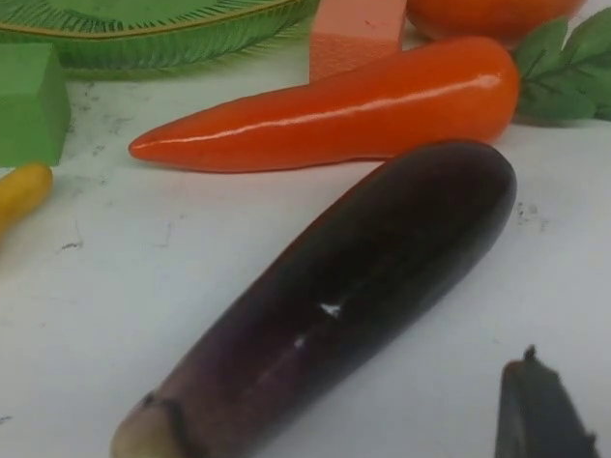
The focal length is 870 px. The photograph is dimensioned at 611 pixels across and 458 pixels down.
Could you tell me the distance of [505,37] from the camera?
0.358 meters

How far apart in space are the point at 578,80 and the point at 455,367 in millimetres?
125

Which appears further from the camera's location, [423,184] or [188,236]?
[188,236]

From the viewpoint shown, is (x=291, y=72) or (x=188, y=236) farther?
(x=291, y=72)

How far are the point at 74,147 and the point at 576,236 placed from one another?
19.2 centimetres

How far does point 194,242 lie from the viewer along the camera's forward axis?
306mm

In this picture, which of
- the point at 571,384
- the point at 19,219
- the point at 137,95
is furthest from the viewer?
the point at 137,95

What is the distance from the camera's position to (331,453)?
0.809ft

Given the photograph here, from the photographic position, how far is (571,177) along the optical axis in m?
0.331

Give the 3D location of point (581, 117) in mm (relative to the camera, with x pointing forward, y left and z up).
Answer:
(339, -106, 43)

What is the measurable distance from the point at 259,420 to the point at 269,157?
0.396 ft

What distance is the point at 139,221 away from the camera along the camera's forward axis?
12.36 inches

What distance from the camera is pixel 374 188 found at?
0.267m

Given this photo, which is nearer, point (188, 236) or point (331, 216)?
point (331, 216)

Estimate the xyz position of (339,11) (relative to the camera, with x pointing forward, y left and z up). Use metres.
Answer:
(0.340, -0.013, 0.085)

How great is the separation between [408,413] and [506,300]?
0.183ft

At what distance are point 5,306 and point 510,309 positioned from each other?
16.4 cm

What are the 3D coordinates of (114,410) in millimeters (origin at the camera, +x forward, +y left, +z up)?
(257, 56, -53)

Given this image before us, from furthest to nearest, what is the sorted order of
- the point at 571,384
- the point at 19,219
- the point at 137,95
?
the point at 137,95 > the point at 19,219 > the point at 571,384

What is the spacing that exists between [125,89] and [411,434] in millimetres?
199

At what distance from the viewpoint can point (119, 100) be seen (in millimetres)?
366

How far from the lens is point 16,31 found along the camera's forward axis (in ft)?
1.103

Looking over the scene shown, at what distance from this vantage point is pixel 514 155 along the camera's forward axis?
34.0 cm
